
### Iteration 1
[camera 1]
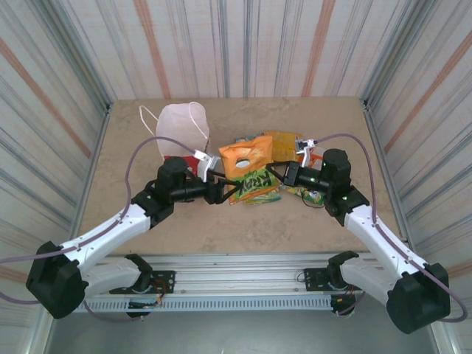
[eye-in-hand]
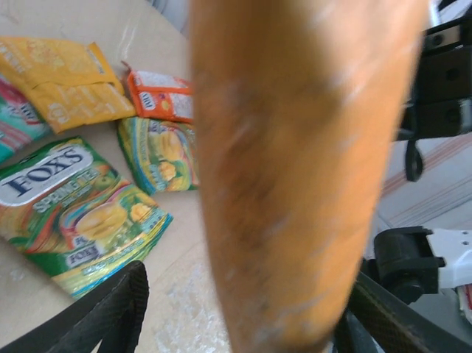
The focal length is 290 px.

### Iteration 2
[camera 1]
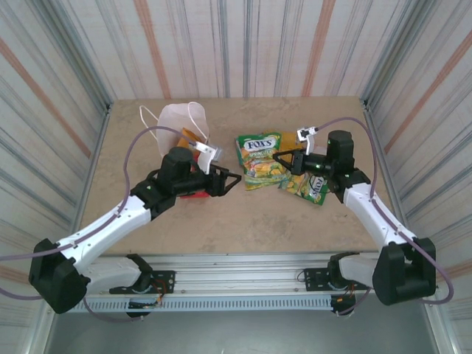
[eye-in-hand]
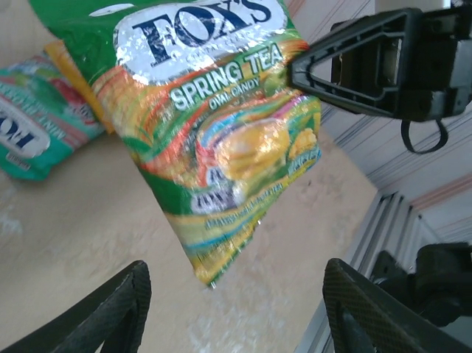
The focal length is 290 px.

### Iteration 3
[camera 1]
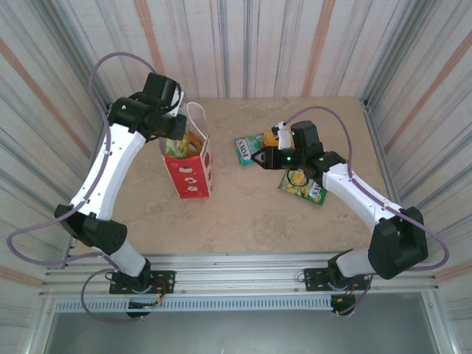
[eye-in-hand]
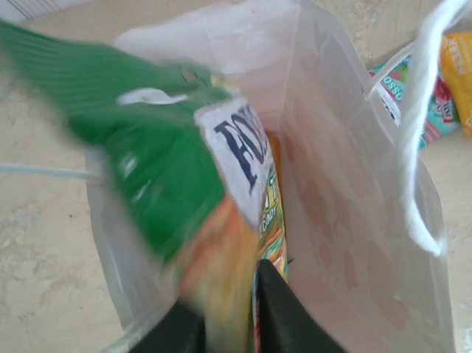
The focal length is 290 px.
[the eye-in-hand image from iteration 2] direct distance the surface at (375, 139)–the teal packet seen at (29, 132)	25.6 in
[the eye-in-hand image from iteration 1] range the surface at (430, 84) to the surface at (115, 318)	7.3 in
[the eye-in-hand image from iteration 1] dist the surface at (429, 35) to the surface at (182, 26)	27.3 in
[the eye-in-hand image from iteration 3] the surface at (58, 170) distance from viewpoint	16.6 in
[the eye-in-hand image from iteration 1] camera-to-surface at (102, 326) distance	2.7 in
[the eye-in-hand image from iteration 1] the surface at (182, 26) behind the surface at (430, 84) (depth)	22.8 in
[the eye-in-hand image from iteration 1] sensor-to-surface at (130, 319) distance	3.3 in
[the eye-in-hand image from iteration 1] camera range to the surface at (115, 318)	2.9 in
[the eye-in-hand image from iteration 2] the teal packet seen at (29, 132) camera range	11.4 in
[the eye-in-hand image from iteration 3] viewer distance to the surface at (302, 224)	14.9 in
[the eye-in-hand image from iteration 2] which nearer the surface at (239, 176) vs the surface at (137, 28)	the surface at (137, 28)
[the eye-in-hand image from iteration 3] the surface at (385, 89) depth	14.4 in
